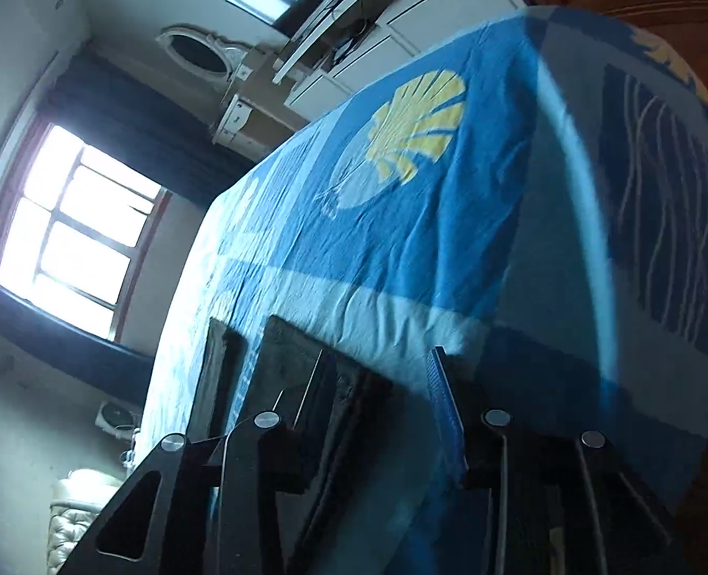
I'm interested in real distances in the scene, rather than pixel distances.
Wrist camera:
(1) Length of the straight line joining the spot at (137, 281) and the spot at (344, 84)?
Solution: 2521 mm
(2) How far does the spot at (558, 444) lie from the point of view of this shot?
Solution: 63 mm
(3) Tell me the distance between the camera and the spot at (137, 281).
Solution: 2578 mm
(4) Which sits in front relative to the camera, the spot at (194, 269) or the spot at (149, 197)?
Solution: the spot at (194, 269)
(5) What's the camera's distance to the spot at (344, 84)?
Solution: 1379 mm
